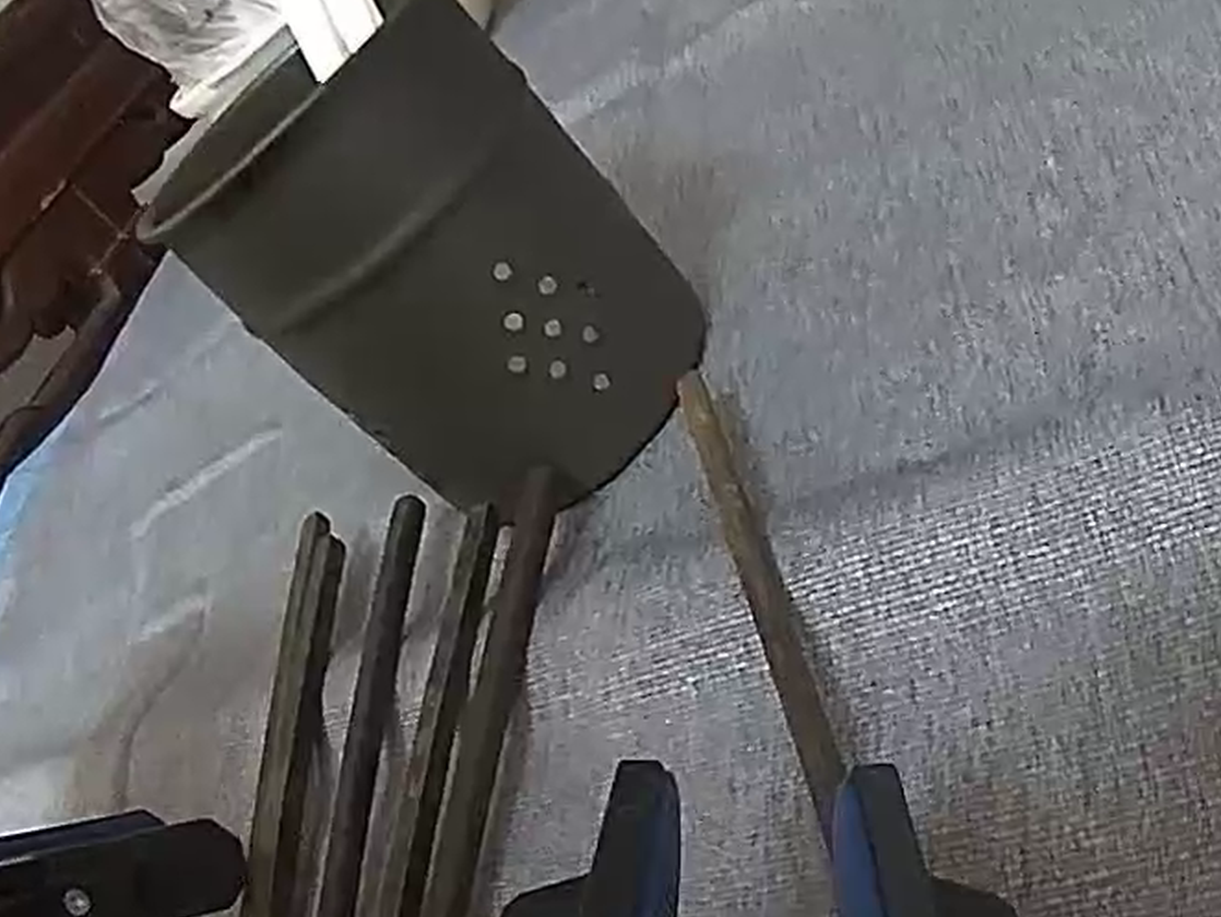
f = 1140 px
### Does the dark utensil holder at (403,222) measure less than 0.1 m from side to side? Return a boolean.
True

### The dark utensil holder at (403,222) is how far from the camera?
Roughly 19 cm

